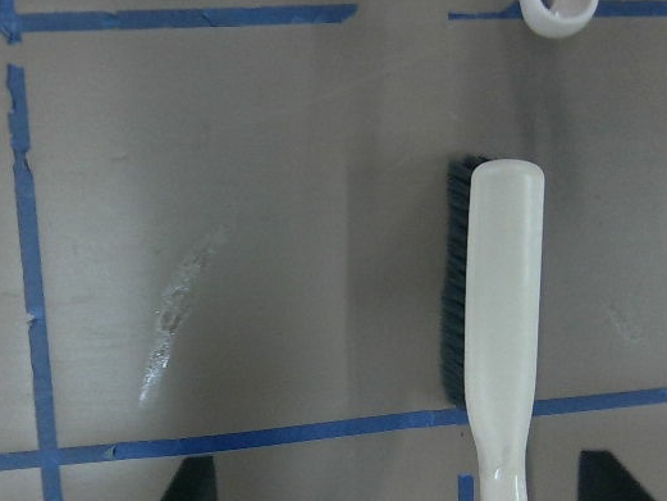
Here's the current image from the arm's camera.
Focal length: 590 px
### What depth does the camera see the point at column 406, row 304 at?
Looks like 33.8 cm.

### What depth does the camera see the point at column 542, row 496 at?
Looks like 35.4 cm.

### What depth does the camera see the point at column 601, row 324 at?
Looks like 35.1 cm.

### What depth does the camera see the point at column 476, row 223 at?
Looks like 30.0 cm.

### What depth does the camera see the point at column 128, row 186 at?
Looks like 31.9 cm.

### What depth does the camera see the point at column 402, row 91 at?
Looks like 32.9 cm.

